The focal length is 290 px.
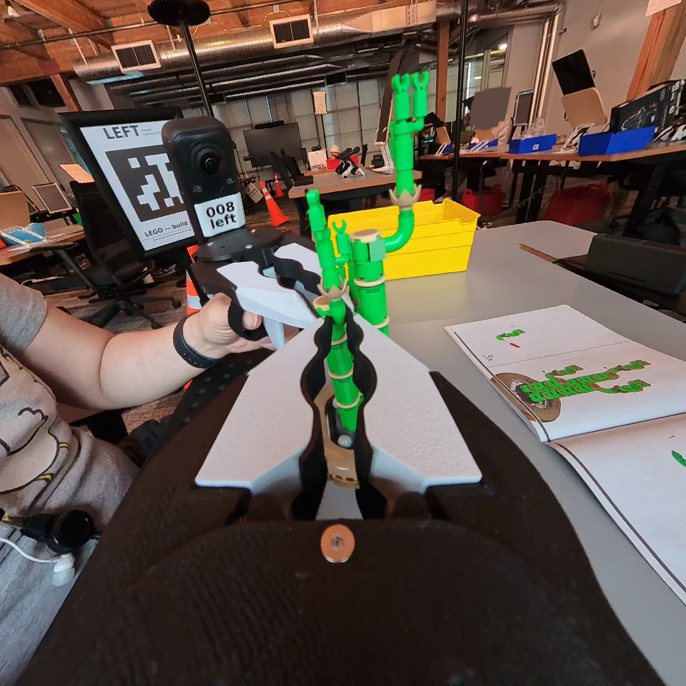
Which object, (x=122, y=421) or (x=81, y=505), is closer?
(x=81, y=505)

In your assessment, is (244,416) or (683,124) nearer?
(244,416)

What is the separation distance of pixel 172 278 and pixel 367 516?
3.720 m

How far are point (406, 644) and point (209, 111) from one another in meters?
3.023

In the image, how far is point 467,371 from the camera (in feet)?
1.069

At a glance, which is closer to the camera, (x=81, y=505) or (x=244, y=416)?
(x=244, y=416)

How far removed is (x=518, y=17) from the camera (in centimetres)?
497.0

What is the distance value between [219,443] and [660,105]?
266.8 cm

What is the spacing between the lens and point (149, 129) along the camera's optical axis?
681 mm

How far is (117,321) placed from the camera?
2.402 metres

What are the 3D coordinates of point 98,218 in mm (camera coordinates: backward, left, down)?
(-1820, 1549, -788)

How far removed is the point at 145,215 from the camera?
730mm

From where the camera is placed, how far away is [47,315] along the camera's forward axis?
0.340 m

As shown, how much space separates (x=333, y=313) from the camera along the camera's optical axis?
0.144 meters

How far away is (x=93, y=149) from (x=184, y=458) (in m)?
0.873

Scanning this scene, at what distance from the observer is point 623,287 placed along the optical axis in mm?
431

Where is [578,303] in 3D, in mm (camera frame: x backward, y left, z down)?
(-407, -333, -55)
